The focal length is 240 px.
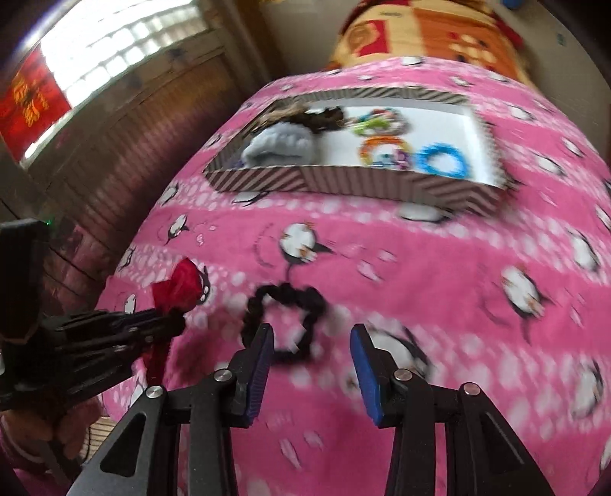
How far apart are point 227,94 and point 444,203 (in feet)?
2.325

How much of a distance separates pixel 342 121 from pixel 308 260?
9.23 inches

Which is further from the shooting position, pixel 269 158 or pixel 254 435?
pixel 269 158

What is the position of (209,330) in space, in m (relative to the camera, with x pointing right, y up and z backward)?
(-0.084, -0.052, -0.186)

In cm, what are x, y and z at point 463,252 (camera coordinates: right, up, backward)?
(12.0, 1.4, -15.3)

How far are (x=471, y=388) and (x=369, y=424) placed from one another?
78 mm

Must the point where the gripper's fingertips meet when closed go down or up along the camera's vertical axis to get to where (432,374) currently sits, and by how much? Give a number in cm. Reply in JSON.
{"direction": "down", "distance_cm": 2.8}

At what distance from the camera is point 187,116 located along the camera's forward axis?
462 mm

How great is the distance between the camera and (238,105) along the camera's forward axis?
0.598 metres

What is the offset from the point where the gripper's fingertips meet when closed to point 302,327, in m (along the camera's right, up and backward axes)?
(-0.005, -0.004, -0.035)

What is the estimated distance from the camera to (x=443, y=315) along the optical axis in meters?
0.137

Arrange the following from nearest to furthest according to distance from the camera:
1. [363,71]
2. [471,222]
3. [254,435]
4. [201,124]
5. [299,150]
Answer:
[254,435]
[471,222]
[299,150]
[363,71]
[201,124]

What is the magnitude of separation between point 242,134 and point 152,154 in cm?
29.6

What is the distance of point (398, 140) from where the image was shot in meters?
0.230

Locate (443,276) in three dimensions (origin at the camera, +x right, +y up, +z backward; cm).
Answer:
(9.8, -0.5, -15.0)

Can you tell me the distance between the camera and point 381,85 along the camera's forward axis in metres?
0.317

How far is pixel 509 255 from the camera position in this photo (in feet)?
0.451

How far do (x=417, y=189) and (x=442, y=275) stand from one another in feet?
0.240

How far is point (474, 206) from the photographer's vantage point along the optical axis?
0.156 metres

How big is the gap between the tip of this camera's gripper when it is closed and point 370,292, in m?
0.058

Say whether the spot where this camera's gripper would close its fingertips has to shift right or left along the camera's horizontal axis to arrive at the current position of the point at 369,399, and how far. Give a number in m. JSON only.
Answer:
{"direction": "right", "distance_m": 0.021}

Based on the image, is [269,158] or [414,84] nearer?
[269,158]

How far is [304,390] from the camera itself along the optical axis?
14.0cm

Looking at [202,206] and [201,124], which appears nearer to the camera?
[202,206]

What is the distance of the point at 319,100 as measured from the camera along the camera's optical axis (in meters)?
0.325

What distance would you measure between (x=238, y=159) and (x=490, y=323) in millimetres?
352

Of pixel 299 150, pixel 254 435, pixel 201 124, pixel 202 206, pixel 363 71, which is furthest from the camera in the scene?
pixel 201 124
